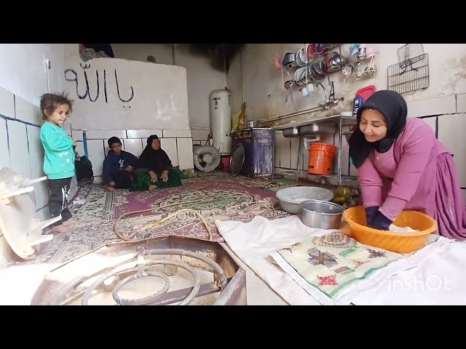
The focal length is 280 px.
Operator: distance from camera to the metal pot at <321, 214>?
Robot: 175.2 centimeters
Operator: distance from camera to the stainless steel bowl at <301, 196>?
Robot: 231.2 centimeters
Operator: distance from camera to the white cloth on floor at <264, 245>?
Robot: 160.0 centimeters
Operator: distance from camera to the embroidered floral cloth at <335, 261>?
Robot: 133.9 centimeters
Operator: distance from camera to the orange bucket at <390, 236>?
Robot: 136.4 centimeters
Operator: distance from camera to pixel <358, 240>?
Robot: 150.1 centimeters
